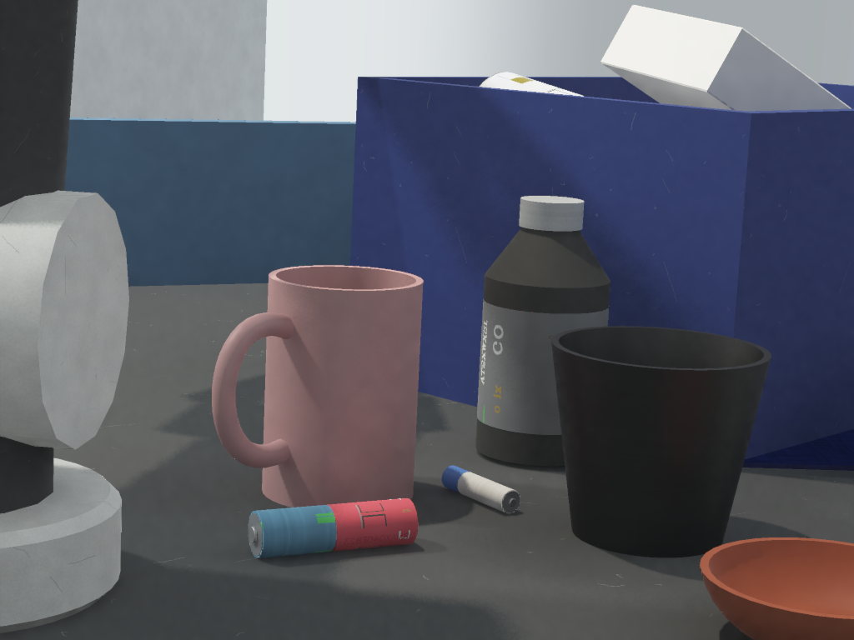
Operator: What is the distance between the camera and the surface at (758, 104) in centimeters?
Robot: 95.4 centimetres
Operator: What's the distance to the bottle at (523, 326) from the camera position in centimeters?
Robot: 80.9 centimetres
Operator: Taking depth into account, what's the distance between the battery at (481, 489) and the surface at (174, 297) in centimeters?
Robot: 51.9 centimetres
